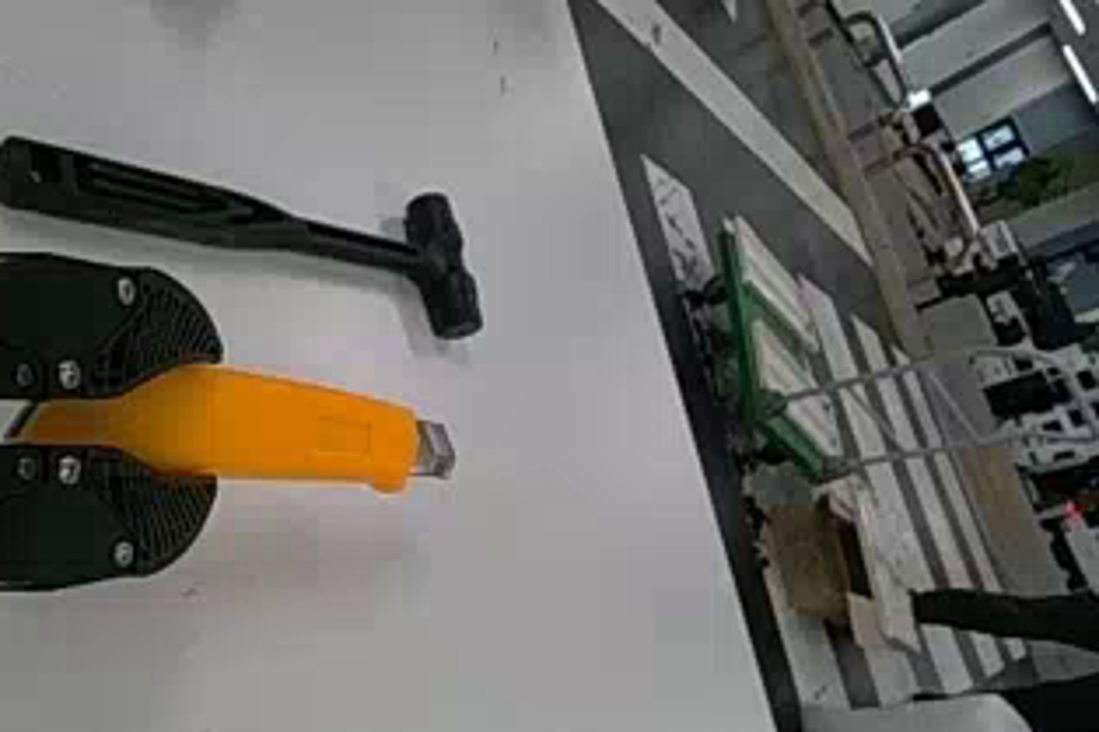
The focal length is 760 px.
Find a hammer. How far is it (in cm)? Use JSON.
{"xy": [61, 183], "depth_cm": 23.3}
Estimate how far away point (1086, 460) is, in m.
7.86
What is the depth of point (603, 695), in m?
0.36
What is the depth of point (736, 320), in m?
2.54
